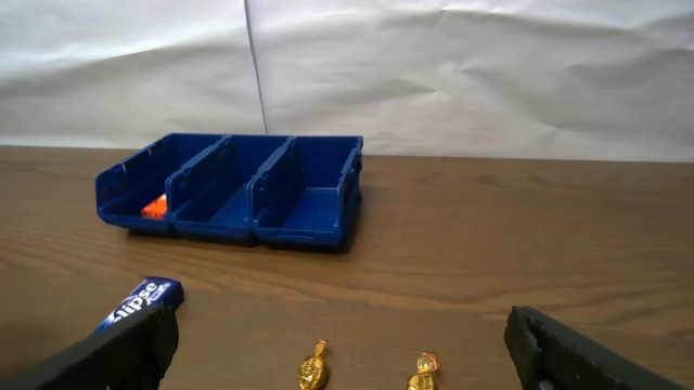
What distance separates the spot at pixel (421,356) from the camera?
272 mm
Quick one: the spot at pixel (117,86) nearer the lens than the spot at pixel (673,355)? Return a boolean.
false
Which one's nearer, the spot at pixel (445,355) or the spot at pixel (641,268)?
the spot at pixel (445,355)
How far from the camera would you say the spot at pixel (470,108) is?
539 mm
